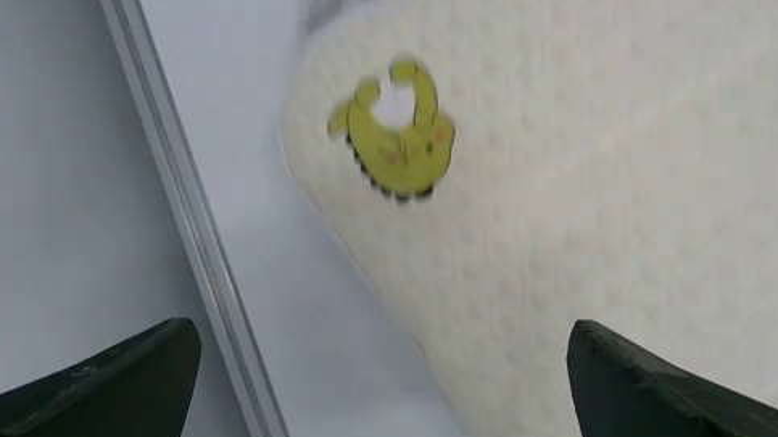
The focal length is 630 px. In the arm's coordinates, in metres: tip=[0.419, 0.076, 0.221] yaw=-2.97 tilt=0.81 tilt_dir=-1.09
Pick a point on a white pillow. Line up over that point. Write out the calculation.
White pillow: at (669, 62)
Where the gripper would land: (511, 245)
Gap right in the image: about 0.072 m
Gap up in the image: about 0.080 m
Image right, in the arm's axes = (cos(yaw), sin(yaw)) = (cos(-2.97), sin(-2.97)) = (-0.985, -0.171)
Image up, in the arm's axes = (-sin(yaw), cos(yaw)) = (0.171, -0.985)
Move = gap right * image right + gap up * image up = 0.072 * (-0.985, -0.171) + 0.080 * (0.171, -0.985) = (-0.057, -0.091) m
Goal = tip + move = (0.419, 0.076) + (-0.057, -0.091) = (0.362, -0.015) m
Length of the move = sqrt((-0.057)^2 + (-0.091)^2) = 0.107 m
Lined up before the move (within 0.02 m)? 0.107 >= 0.02, so no
